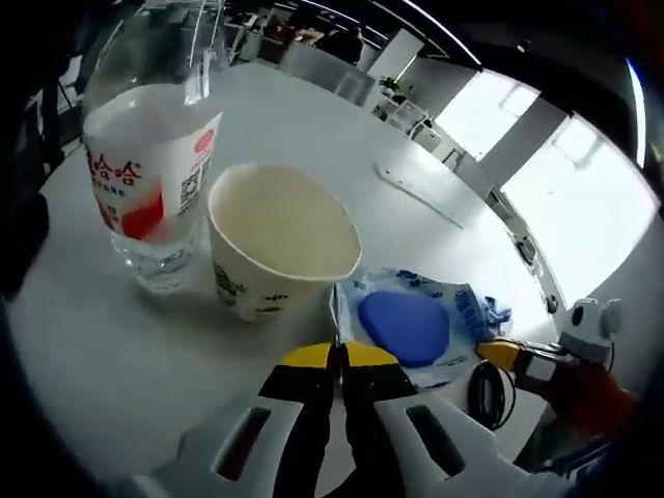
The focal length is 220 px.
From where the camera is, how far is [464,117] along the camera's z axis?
3.072 m

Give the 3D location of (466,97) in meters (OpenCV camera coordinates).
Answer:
(2.533, -2.974, 3.026)

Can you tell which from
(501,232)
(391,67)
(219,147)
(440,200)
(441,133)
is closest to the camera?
(219,147)

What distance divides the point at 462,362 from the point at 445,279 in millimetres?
145

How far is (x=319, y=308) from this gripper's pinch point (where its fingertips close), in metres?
0.043

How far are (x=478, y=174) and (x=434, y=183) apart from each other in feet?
3.746

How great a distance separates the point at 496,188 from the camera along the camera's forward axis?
7.611ft

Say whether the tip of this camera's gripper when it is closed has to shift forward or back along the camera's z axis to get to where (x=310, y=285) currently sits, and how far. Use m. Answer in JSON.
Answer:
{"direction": "back", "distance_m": 0.040}

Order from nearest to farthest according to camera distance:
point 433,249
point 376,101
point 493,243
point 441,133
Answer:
1. point 433,249
2. point 493,243
3. point 376,101
4. point 441,133

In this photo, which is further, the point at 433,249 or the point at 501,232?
the point at 501,232

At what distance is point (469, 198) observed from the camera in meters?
0.832

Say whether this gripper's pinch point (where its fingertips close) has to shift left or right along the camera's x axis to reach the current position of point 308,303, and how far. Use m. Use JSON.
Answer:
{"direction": "left", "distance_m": 0.020}

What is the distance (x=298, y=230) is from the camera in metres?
0.119

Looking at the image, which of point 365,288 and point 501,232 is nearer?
point 365,288

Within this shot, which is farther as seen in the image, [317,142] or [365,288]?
[317,142]

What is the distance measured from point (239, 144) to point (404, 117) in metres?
3.279

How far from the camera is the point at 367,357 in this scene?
3.50 inches

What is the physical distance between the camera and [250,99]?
0.339m

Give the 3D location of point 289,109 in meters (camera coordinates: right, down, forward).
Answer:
(-0.102, -0.291, 0.390)

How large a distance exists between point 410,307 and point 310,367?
13.2 cm

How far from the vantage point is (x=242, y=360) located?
11.3cm

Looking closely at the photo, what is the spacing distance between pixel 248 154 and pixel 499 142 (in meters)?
3.602

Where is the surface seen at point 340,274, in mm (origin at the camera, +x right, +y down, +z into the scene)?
(1, 12, 93)

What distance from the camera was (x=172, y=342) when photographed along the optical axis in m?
0.094

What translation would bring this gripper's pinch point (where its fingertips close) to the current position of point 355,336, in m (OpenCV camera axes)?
(0.015, 0.016, 0.028)

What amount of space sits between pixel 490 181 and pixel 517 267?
98.4cm

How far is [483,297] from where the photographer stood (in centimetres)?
34.3
